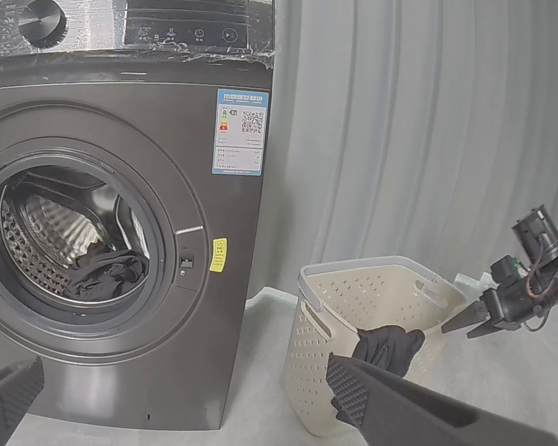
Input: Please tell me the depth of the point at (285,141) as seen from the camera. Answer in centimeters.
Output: 101.0 centimeters.
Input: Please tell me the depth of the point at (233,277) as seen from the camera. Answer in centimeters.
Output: 45.9 centimeters.
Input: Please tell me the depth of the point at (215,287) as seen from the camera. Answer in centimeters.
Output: 45.7 centimeters.
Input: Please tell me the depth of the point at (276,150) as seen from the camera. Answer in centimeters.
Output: 97.5 centimeters.
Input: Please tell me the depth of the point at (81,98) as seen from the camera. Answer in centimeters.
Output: 30.0 centimeters.
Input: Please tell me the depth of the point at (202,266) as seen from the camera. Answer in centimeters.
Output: 44.2 centimeters.
